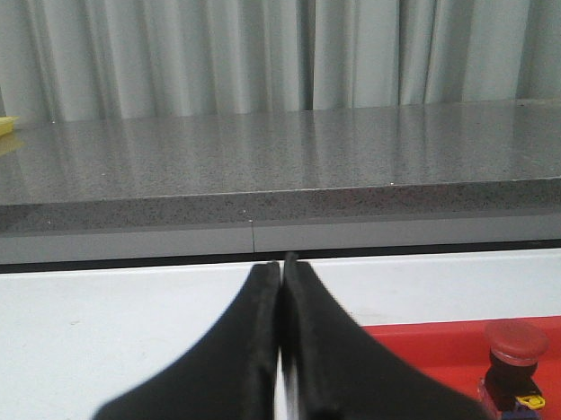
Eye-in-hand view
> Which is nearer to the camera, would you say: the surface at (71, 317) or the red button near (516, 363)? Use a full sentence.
Of the two, the surface at (71, 317) and the red button near (516, 363), the one nearest the camera is the red button near (516, 363).
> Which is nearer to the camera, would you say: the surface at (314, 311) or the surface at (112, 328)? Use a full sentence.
Of the two, the surface at (314, 311) and the surface at (112, 328), the one nearest the camera is the surface at (314, 311).
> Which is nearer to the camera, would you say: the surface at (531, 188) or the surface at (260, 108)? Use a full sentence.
Of the two, the surface at (531, 188) and the surface at (260, 108), the one nearest the camera is the surface at (531, 188).
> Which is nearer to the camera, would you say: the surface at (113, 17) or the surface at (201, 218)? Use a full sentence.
Of the two, the surface at (113, 17) and the surface at (201, 218), the one nearest the camera is the surface at (201, 218).
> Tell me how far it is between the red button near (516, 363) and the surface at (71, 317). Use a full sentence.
The distance from the red button near (516, 363) to the surface at (71, 317) is 16.4 inches.
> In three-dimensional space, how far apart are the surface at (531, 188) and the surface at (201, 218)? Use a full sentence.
distance from the surface at (531, 188) to the surface at (201, 218) is roughly 15.6 inches
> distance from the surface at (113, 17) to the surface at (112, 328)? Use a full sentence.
In the real scene, the surface at (113, 17) and the surface at (112, 328) are separated by 33.0 inches, point to point.
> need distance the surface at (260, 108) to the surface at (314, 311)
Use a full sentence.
The surface at (260, 108) and the surface at (314, 311) sit about 43.2 inches from each other.
